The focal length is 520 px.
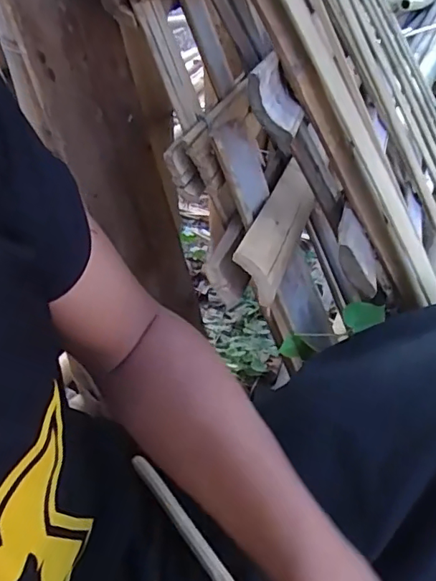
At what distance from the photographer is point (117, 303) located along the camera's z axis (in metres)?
0.321

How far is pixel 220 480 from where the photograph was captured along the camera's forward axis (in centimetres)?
27.6

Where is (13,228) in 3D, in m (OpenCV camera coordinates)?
(-0.083, -0.025, 0.225)

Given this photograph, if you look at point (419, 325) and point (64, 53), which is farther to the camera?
point (64, 53)

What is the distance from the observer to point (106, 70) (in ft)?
1.569

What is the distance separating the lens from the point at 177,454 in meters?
0.299

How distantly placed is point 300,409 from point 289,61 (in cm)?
26.4

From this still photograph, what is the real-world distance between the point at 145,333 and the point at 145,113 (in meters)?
0.291

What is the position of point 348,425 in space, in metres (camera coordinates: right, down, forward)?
(0.096, 0.098, 0.371)

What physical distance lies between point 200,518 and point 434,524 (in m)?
0.165

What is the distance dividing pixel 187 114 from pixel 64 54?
124 mm

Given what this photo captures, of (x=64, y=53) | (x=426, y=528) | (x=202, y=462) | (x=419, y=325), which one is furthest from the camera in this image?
(x=64, y=53)

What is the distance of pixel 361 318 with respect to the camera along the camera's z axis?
42.4cm

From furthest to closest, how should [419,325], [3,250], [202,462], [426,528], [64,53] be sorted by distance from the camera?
[64,53] > [419,325] > [426,528] > [202,462] > [3,250]

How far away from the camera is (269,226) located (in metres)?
0.412

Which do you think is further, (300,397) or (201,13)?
(201,13)

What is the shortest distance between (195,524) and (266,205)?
0.251 m

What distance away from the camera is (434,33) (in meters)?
2.094

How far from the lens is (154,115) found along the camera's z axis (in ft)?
1.824

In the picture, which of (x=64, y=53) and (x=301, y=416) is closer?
(x=301, y=416)

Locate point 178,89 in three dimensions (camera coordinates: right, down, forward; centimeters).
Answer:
(-3.0, -15.8, 41.7)

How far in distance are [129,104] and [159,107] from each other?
0.157 feet

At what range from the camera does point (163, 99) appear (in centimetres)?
54.6
